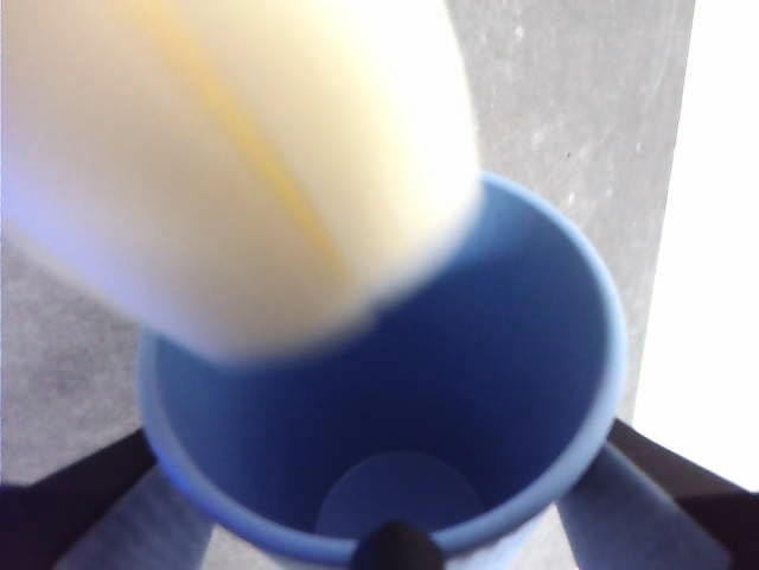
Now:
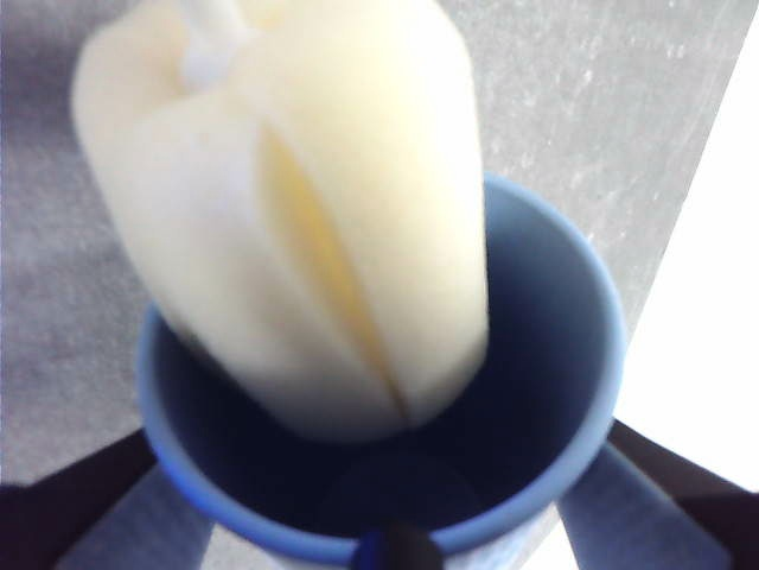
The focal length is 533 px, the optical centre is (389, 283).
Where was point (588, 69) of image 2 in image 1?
[518, 25]
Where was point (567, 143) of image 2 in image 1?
[514, 103]
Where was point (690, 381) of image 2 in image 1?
[720, 331]
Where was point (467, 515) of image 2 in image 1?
on the gripper
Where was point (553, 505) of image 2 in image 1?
on the gripper
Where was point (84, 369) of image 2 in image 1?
[15, 389]
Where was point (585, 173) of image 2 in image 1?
[545, 132]
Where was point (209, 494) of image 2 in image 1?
on the gripper
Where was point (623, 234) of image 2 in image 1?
[609, 190]
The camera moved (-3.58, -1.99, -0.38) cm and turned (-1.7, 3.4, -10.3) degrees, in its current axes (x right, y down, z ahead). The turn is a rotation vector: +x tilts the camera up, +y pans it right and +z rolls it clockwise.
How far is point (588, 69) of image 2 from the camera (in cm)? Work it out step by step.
Match in image 1: (518, 25)
Lens distortion: small
Without the rotation = (518, 25) rotated by (1.7, -3.4, 10.3) degrees = (532, 34)
Disparity in x = 532 − 588 = -56 px
Pixels from centre = 532 − 389 = 143 px
Depth = (focal length × move right − pixels from centre × move ahead) ÷ disparity = (533 × (-3.58) − 143 × (-0.38)) ÷ (-56) = (-1908.14 − (-54.34)) ÷ (-56) = -1853.8 ÷ (-56) = 33.1 cm
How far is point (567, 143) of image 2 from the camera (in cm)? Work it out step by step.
Match in image 1: (514, 103)
Lens distortion: small
Without the rotation = (514, 103) rotated by (1.7, -3.4, 10.3) degrees = (514, 110)
Disparity in x = 514 − 567 = -53 px
Pixels from centre = 514 − 389 = 125 px
Depth = (focal length × move right − pixels from centre × move ahead) ÷ disparity = (533 × (-3.58) − 125 × (-0.38)) ÷ (-53) = (-1908.14 − (-47.5)) ÷ (-53) = -1860.64 ÷ (-53) = 35.1 cm
